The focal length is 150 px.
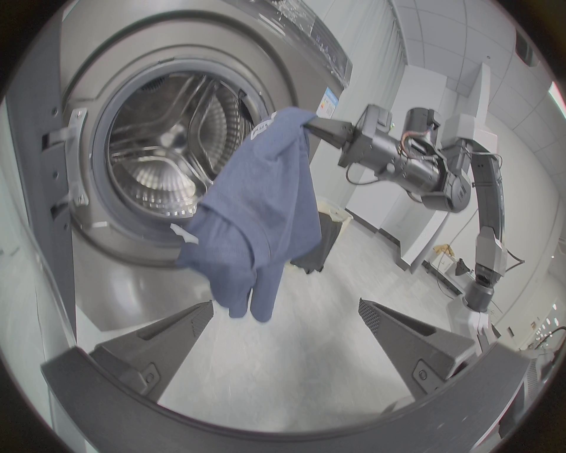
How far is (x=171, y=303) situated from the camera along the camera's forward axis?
13.20 inches

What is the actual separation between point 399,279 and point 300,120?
64.80 inches

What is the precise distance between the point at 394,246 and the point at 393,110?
2.130 m

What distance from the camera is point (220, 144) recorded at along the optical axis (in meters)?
0.508

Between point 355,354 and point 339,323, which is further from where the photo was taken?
point 339,323

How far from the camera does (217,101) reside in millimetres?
401

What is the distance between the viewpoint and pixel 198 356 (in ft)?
1.034

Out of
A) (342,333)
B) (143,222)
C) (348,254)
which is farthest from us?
(348,254)

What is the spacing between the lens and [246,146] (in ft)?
0.523

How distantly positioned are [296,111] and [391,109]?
273.2 cm

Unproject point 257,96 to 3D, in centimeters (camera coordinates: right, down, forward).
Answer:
(-4.3, -22.0, 20.9)

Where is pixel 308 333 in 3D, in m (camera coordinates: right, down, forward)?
(0.099, 0.413, 0.513)

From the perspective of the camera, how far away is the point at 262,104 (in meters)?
0.224

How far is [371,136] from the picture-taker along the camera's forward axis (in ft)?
0.491

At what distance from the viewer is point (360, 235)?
1.841 m

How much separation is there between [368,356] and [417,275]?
1703 millimetres

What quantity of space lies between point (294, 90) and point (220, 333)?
66.5 centimetres

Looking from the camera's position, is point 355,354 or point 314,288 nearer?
point 355,354

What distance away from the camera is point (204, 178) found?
1.723 ft

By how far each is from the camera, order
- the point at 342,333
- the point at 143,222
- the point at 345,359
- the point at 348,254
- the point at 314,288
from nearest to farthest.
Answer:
the point at 143,222
the point at 345,359
the point at 342,333
the point at 314,288
the point at 348,254

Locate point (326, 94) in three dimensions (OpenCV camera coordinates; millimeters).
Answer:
(104, -311, 284)

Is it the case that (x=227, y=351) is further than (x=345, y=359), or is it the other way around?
(x=345, y=359)

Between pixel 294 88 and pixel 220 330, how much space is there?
66.5cm
